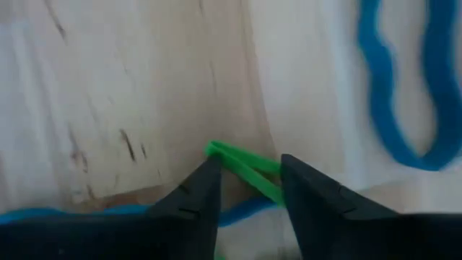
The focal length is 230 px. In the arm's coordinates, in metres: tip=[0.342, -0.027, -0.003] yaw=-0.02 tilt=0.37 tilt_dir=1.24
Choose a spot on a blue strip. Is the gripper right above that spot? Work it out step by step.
Blue strip: pixel (438, 40)
Spot straight below the gripper: (252, 169)
Gap right in the image: about 0.103 m
Gap up in the image: about 0.067 m
Image right, in the arm's axes = (cos(yaw), sin(yaw)) = (cos(-0.02), sin(-0.02)) = (1.000, -0.020)
Image up, in the arm's axes = (-sin(yaw), cos(yaw)) = (0.020, 1.000)
Move = gap right * image right + gap up * image up = 0.103 * (1.000, -0.020) + 0.067 * (0.020, 1.000) = (0.104, 0.065) m
Goal = tip + move = (0.342, -0.027) + (0.104, 0.065) = (0.446, 0.038) m
Distance to move = sqrt(0.104^2 + 0.065^2) = 0.123 m
Lined up (within 0.02 m)? 0.123 >= 0.02, so no
